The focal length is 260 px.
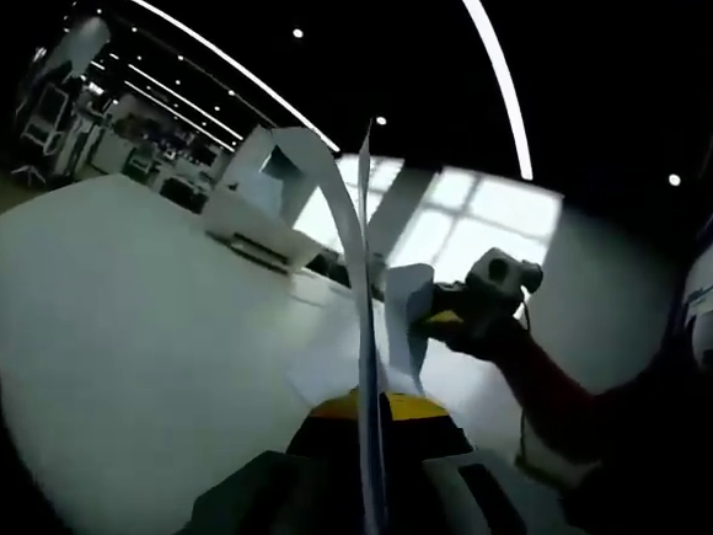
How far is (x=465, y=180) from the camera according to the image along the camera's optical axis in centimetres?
305.9

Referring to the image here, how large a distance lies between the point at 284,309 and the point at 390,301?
0.339 m

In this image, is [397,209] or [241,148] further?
[241,148]

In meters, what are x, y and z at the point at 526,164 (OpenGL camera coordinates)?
(1.691, 1.054, -2.043)

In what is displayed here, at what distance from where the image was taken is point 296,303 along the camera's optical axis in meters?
0.581

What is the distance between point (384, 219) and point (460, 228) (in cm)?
112.9

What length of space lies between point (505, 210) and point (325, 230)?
2.814 m

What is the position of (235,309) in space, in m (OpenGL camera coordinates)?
(-0.179, -0.061, -0.350)

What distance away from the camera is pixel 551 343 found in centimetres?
181.0

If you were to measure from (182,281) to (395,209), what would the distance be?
3.432m

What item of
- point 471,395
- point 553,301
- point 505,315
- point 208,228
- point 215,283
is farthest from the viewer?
point 553,301

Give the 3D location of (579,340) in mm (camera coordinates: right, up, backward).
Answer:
(2014, -656, -1631)

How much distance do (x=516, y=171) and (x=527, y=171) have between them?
23.05 inches

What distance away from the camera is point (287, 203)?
542.0 cm

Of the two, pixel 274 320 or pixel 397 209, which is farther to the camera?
pixel 397 209

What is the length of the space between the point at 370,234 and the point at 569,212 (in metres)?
2.639

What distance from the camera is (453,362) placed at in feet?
2.961

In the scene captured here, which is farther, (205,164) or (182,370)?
(205,164)

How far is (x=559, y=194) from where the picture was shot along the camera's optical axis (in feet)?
7.209

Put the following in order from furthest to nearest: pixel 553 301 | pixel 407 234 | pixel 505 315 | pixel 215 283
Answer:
pixel 407 234 → pixel 553 301 → pixel 215 283 → pixel 505 315

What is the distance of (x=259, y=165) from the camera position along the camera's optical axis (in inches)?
209.59

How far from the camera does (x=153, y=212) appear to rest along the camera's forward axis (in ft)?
1.620

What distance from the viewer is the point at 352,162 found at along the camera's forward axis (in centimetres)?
462.0
